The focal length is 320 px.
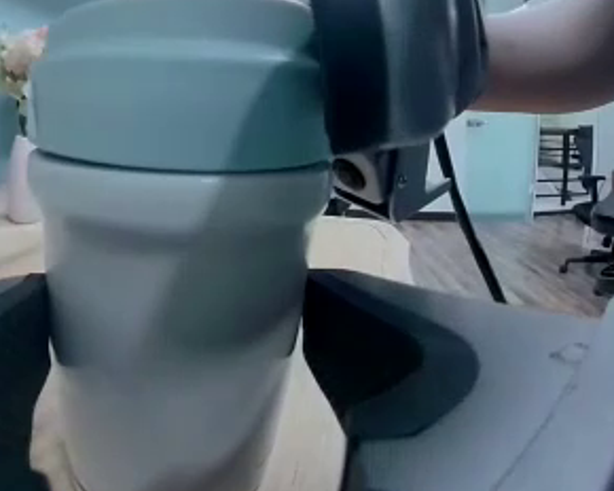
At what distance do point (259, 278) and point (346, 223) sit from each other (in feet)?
1.790

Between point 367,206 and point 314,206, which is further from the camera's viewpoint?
point 367,206

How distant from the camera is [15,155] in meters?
0.298

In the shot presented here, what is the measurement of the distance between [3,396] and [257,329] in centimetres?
6.1

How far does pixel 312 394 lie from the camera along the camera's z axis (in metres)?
0.217

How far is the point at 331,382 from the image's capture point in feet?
0.321

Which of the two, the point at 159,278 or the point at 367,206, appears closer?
the point at 159,278

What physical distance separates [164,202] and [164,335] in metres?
0.032

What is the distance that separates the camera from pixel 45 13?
67.6 cm

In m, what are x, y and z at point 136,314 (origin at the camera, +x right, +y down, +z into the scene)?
(-0.034, 0.017, 0.064)

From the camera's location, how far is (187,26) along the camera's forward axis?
4.3cm

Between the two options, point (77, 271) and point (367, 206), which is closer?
point (77, 271)

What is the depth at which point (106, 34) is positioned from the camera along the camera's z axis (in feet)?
0.132

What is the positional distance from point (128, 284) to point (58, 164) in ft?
0.096

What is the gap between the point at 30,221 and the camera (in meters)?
0.340

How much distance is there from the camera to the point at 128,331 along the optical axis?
66 millimetres

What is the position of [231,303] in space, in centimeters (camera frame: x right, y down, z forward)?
(-1.5, 1.3, 7.1)

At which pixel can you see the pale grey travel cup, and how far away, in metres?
(168,288), 0.062 metres
